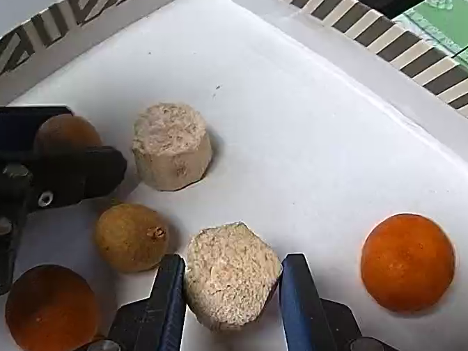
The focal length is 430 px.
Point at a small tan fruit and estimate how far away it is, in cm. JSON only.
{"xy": [128, 237], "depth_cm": 13.3}
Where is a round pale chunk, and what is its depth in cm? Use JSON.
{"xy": [173, 145], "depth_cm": 15.2}
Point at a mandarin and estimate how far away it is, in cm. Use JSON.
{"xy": [407, 261], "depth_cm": 11.5}
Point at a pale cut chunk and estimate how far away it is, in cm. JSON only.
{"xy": [232, 275], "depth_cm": 11.4}
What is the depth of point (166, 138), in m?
0.15
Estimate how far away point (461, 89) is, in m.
0.14
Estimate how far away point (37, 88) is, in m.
0.21
